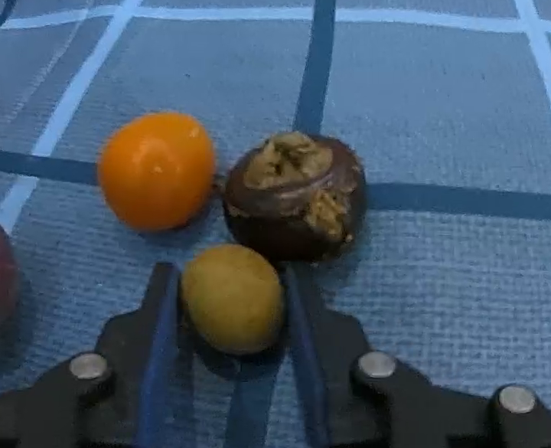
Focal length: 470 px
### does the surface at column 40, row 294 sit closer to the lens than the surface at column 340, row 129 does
yes

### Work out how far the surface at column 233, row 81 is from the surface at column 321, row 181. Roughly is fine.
approx. 82 millimeters

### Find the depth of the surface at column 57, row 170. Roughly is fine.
approx. 167 millimeters

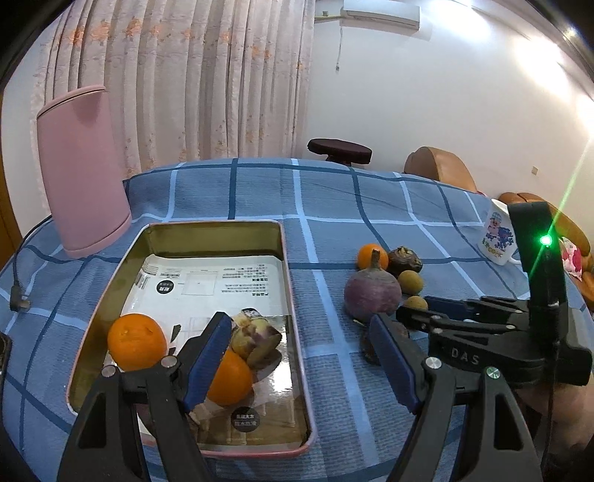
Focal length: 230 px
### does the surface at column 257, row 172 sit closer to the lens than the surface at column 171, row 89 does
yes

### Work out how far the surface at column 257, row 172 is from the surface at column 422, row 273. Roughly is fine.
approx. 289 millimeters

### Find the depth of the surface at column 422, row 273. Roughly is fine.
approx. 257 millimeters

